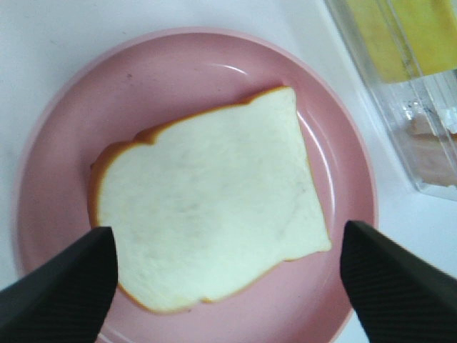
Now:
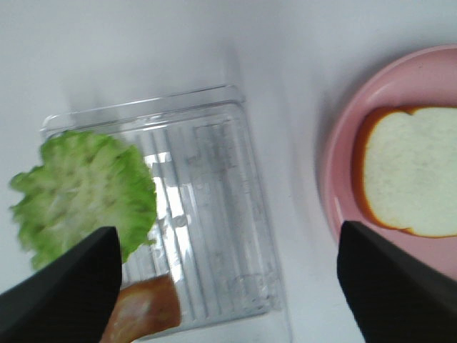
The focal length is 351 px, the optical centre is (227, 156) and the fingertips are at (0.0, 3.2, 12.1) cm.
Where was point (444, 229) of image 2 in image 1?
[248, 275]
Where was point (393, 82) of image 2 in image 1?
[100, 108]
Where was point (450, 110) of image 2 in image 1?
[204, 117]
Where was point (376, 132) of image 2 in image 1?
[107, 191]
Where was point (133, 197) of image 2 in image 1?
out of view
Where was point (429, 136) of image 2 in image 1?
[187, 165]
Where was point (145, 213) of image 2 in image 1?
out of view
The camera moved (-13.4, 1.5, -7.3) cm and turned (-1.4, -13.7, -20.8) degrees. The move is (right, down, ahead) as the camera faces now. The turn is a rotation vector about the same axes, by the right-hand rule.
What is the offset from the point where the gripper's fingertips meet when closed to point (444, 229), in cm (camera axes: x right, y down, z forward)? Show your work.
Same point in image 1: (248, 275)
Lens distortion: small
Corrected for the turn = (248, 275) rotated by (1.4, 13.7, 20.8) degrees = (289, 284)
Parallax in x = 289 − 444 = -155 px
Pixels from centre = 289 − 227 = 62 px
Depth = (focal length × move right − pixels from centre × move ahead) / parallax = (351 × (-13.4) − 62 × (-7.3)) / (-155) = (-4703.4 − (-452.6)) / (-155) = -4250.8 / (-155) = 27.4 cm
Right of the camera ≈ 16.7 cm
Down from the camera ≈ 5.6 cm
Offset = (right, down, depth) − fingertips = (16.7, 5.6, 27.4) − (0.0, 3.2, 12.1) = (16.7, 2.4, 15.3) cm
Is that point where the fingertips would close? no
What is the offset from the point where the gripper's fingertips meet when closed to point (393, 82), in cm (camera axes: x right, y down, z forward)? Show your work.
Same point in image 1: (100, 108)
Lens distortion: small
Corrected for the turn = (100, 108) rotated by (1.4, 13.7, 20.8) degrees = (212, 76)
Parallax in x = 212 − 393 = -181 px
Pixels from centre = 212 − 227 = -15 px
Depth = (focal length × move right − pixels from centre × move ahead) / parallax = (351 × (-13.4) − (-15) × (-7.3)) / (-181) = (-4703.4 − 109.5) / (-181) = -4812.9 / (-181) = 26.6 cm
Right of the camera ≈ 12.4 cm
Down from the camera ≈ -5.5 cm
Offset = (right, down, depth) − fingertips = (12.4, -5.5, 26.6) − (0.0, 3.2, 12.1) = (12.4, -8.7, 14.5) cm
Is that point where the fingertips would close? no
